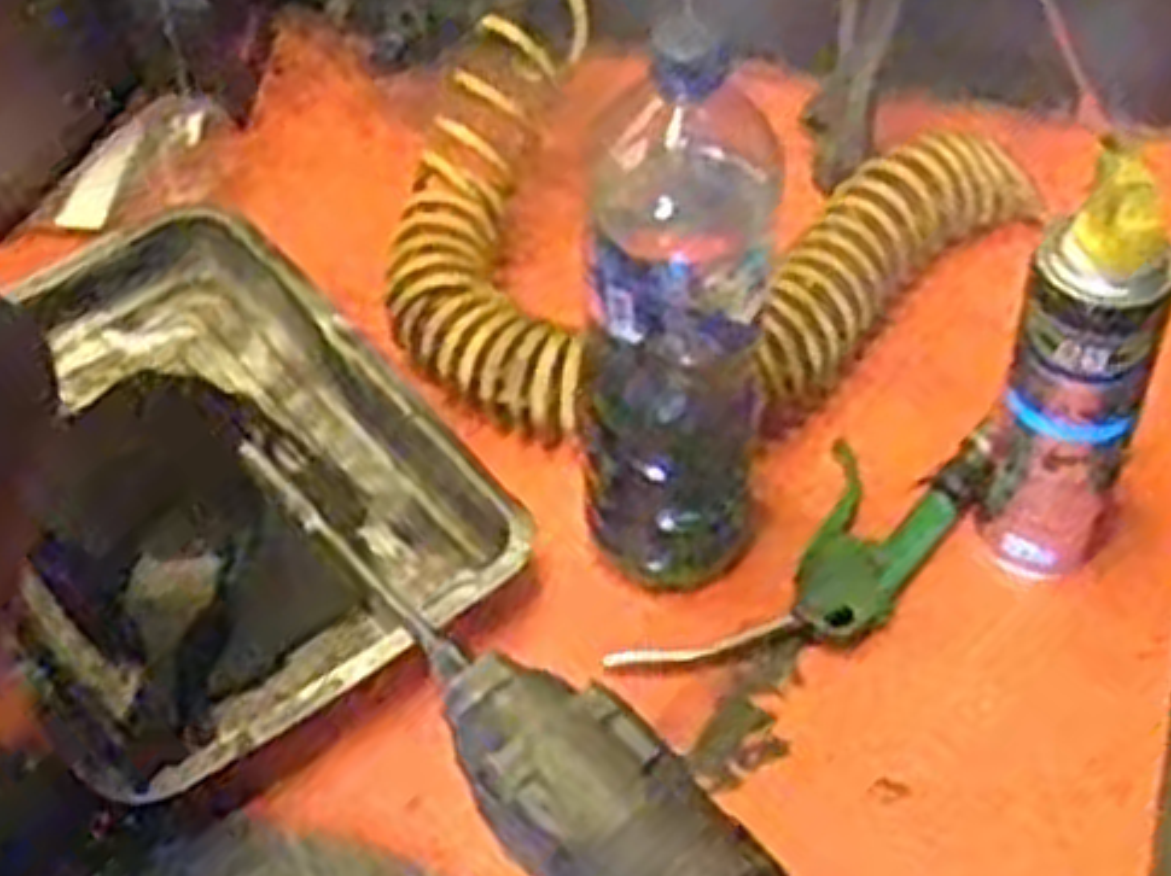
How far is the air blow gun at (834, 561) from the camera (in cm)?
92.5
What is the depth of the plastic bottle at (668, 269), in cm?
85.0
